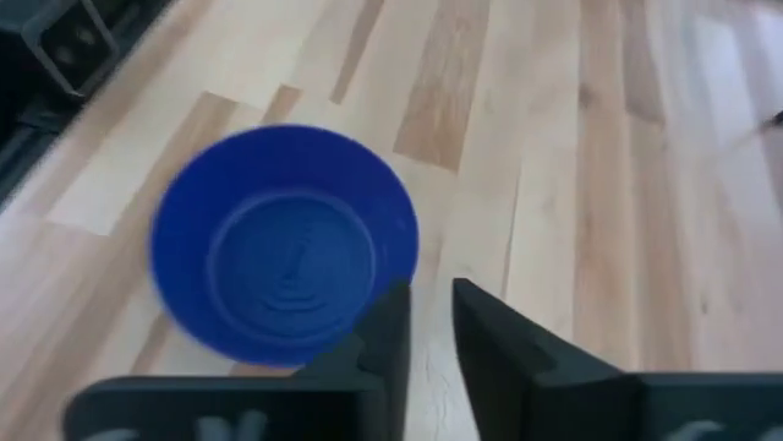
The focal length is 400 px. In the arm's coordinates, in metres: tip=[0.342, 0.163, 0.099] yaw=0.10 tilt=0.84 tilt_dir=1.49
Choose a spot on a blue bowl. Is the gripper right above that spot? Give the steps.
Blue bowl: pixel (284, 244)
Going straight down, the gripper lands at: (370, 354)
Offset right in the image ≈ -0.050 m
Offset up in the image ≈ 0.058 m
Image right, in the arm's axes = (cos(yaw), sin(yaw)) = (cos(0.10), sin(0.10)) = (0.995, 0.100)
Image up, in the arm's axes = (-sin(yaw), cos(yaw)) = (-0.100, 0.995)
Move = offset right * image right + offset up * image up = -0.050 * (0.995, 0.100) + 0.058 * (-0.100, 0.995) = (-0.056, 0.053) m
Goal = tip + move = (0.342, 0.163) + (-0.056, 0.053) = (0.286, 0.216) m
Length of the move = sqrt((-0.056)^2 + 0.053^2) = 0.077 m
Lined up (within 0.02 m)? 0.077 >= 0.02, so no
